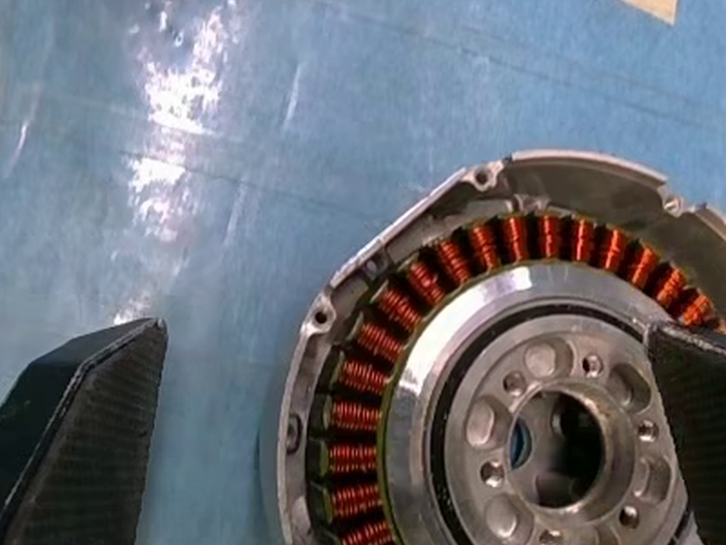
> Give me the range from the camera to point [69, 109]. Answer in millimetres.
133mm.
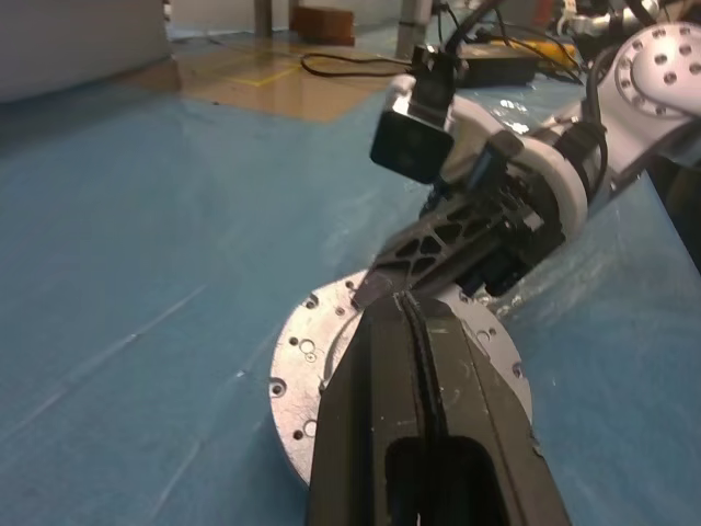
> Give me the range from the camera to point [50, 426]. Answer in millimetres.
184mm.
